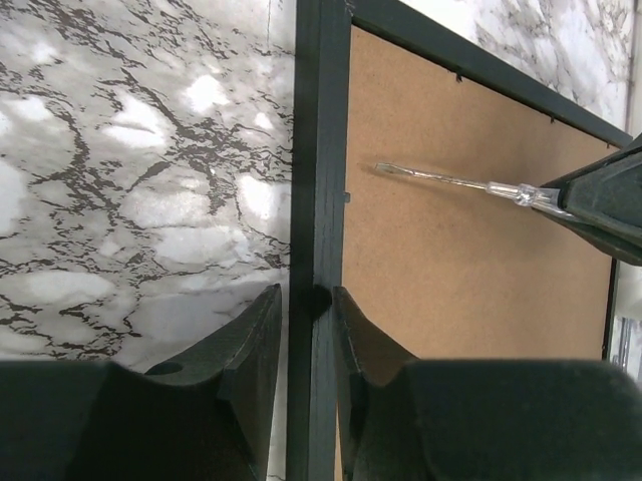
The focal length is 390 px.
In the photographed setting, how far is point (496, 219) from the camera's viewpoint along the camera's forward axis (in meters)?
0.248

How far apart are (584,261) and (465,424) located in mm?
417

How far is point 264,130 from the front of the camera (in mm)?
145

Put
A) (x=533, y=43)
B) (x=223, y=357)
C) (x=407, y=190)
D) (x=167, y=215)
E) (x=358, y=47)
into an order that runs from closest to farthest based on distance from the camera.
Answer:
1. (x=223, y=357)
2. (x=167, y=215)
3. (x=358, y=47)
4. (x=407, y=190)
5. (x=533, y=43)

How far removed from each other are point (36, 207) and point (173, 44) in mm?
63

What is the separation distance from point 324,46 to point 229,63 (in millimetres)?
35

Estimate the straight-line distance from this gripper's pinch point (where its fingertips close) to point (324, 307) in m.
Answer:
0.011

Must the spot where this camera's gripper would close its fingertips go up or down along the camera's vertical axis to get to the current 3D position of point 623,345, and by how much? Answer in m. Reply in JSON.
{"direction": "down", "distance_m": 0.118}

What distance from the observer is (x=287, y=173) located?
0.153 metres

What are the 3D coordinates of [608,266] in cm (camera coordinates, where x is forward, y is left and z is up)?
(42.9, -31.3, -2.3)

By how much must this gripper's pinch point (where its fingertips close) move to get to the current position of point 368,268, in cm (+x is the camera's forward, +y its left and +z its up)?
(2.6, -2.6, 0.9)

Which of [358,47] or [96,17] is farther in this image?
[358,47]

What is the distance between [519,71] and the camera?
24.0 centimetres

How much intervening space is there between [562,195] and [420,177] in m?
0.062

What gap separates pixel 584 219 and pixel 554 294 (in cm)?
18.4

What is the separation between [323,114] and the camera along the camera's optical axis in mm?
145

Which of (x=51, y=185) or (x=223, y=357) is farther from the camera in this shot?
(x=51, y=185)

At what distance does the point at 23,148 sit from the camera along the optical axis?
0.100 meters

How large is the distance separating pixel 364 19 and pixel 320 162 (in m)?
0.061

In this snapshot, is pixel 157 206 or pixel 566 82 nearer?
pixel 157 206

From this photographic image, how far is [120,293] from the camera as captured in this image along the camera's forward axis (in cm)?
11.8

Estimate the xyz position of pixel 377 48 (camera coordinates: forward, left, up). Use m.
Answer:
(0.164, -0.022, 0.083)

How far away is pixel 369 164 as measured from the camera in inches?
6.65

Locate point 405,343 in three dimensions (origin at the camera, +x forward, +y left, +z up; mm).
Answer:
(200, -41, -50)

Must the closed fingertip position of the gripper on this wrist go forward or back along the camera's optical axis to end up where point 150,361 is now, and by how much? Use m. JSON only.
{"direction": "back", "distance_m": 0.024}

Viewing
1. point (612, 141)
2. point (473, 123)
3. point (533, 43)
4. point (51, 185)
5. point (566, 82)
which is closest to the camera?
point (51, 185)

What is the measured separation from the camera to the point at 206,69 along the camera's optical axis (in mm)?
128
